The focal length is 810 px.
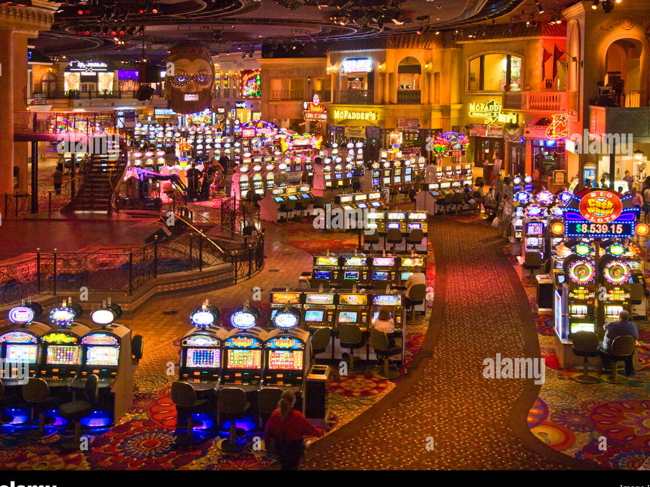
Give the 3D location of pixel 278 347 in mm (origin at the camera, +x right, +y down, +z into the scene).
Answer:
(-644, 1447, 11224)

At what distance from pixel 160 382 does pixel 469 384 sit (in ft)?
15.9

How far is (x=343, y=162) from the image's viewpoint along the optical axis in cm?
3619

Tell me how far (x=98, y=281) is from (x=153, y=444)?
28.0ft

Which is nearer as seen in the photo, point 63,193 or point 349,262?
point 349,262

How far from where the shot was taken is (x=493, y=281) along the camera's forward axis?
20.0 meters

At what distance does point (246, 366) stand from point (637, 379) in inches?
248

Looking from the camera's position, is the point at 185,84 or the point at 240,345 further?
the point at 185,84

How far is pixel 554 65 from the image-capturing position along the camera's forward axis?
119ft

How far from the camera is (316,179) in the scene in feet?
110

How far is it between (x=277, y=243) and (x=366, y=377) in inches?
491

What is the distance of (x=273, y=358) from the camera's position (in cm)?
1122

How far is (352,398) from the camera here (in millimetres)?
12118

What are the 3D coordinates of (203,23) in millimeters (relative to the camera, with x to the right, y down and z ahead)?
(-5272, -9516, 35075)

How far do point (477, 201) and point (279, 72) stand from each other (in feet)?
97.5

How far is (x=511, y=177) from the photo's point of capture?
3309 centimetres

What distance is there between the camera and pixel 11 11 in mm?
25736

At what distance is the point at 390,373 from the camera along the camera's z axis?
1317 cm

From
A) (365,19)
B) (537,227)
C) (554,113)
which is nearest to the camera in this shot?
(537,227)

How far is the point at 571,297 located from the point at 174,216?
13.4 m

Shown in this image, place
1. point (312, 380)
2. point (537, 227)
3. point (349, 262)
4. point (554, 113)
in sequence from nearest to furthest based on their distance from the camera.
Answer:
1. point (312, 380)
2. point (349, 262)
3. point (537, 227)
4. point (554, 113)

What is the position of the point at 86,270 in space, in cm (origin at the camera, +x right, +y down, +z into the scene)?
(-544, 63, 1855)
